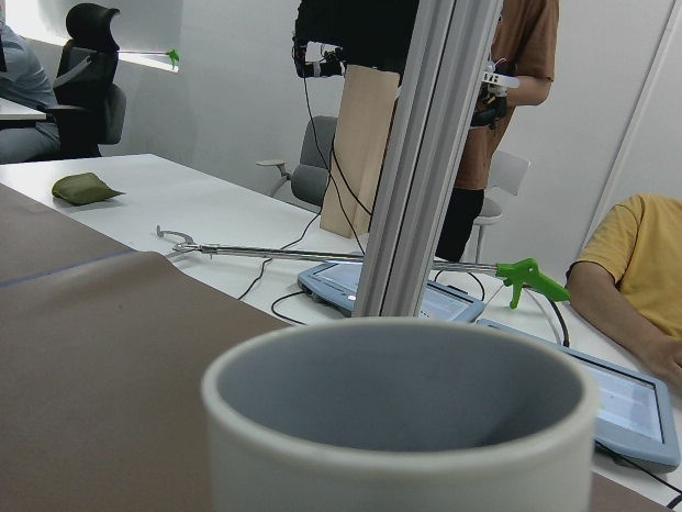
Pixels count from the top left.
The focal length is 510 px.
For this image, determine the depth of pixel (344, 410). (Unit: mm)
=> 154 millimeters
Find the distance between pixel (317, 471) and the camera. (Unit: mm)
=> 88 millimeters
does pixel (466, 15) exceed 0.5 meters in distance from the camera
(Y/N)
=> N
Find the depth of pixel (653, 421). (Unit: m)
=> 0.691 meters
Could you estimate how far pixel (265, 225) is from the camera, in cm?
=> 122.6 centimeters
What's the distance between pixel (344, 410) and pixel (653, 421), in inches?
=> 27.9 inches
